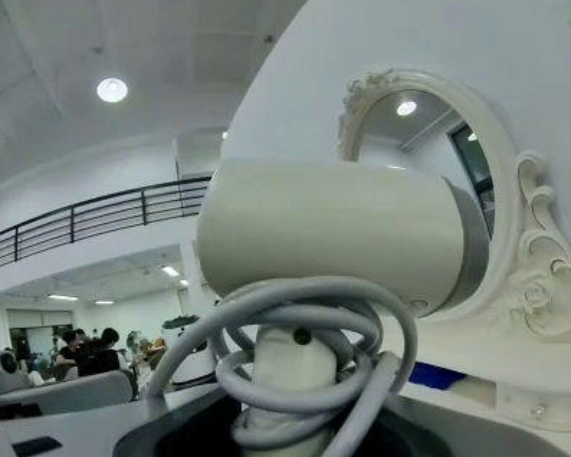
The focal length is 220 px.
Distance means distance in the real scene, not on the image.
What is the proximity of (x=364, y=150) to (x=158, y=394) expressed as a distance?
799mm

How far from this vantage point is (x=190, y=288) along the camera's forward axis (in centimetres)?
348.9

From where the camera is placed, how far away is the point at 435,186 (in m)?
0.087

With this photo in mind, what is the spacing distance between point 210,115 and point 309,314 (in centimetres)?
544.9

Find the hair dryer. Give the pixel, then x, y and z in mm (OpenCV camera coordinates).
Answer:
(325, 245), at (15, 6, 81)

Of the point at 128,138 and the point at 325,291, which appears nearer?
the point at 325,291

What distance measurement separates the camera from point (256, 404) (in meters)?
0.055

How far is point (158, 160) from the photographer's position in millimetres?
4266

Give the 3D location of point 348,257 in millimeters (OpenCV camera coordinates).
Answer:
(24, 11, 81)

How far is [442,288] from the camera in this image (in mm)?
81

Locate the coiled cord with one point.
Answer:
[317,342]

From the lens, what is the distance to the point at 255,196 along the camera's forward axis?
0.089 m

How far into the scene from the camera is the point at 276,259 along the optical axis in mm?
82

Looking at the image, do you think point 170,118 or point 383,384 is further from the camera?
point 170,118

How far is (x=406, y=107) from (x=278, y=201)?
646 mm

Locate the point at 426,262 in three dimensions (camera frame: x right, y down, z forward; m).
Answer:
(0.057, 0.012, 0.079)

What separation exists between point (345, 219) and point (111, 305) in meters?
7.608

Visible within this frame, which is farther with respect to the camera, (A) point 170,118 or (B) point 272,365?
(A) point 170,118

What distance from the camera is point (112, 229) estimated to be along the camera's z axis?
11.708 feet
